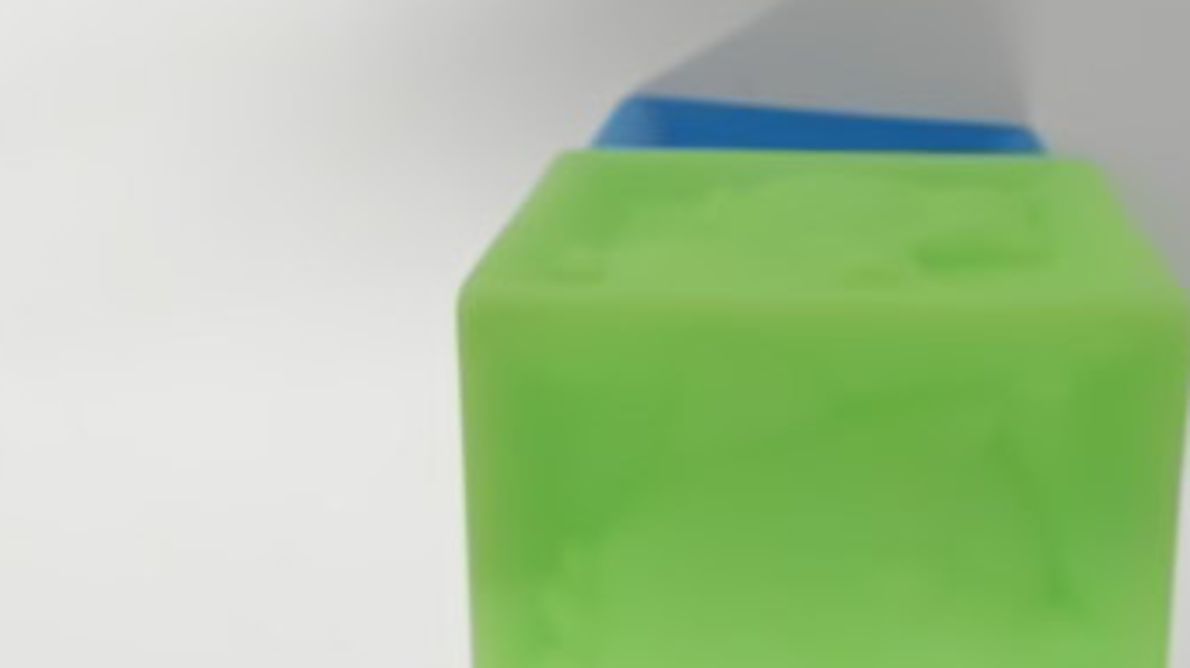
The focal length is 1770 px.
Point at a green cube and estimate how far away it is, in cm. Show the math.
Pixel: (824, 421)
Endpoints: (472, 536), (1172, 552)
Span in the image = sqrt((1172 - 472)^2 + (552 - 536)^2) = 700 px
Physical span: about 5.2 cm
Distance = focal length * physical span / span in the image = 1770 * 5.2 / 700 = 13.1 cm
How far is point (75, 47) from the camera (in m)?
0.226
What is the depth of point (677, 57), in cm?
22.5
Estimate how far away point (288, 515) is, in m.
0.246
